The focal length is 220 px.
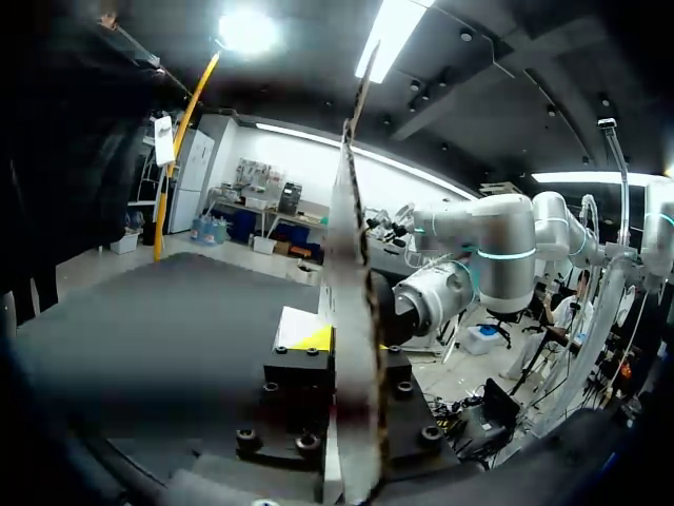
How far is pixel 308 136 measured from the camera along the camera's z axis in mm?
4460

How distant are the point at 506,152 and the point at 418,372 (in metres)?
4.365

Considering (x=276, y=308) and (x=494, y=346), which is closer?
(x=276, y=308)

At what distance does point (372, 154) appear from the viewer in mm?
4744

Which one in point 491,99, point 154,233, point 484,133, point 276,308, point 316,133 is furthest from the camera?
point 316,133

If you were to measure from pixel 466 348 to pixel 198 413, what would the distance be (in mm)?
2652

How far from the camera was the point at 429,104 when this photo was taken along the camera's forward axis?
2614 mm

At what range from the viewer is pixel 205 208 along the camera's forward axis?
402.7 cm

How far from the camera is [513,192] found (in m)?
3.557

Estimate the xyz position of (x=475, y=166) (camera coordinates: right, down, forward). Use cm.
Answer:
(345.6, -205.8, 459.1)

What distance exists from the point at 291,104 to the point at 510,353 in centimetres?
601.1

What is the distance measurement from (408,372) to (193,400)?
0.861 ft

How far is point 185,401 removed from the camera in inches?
6.57

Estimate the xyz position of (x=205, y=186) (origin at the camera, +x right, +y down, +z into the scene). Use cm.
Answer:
(-274.0, -126.6, 388.4)

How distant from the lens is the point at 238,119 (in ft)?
13.568

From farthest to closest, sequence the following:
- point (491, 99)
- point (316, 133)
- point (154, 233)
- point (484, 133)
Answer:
point (316, 133) → point (484, 133) → point (154, 233) → point (491, 99)

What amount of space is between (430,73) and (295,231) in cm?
377.3

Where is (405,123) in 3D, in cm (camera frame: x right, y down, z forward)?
(121.5, -223.4, 345.4)

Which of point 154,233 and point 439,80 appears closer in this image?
point 439,80

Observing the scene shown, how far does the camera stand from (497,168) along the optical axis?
409.9 centimetres

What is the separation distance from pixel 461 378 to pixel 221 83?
19.437 feet

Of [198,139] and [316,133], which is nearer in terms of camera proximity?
[198,139]

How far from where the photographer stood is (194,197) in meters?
3.634
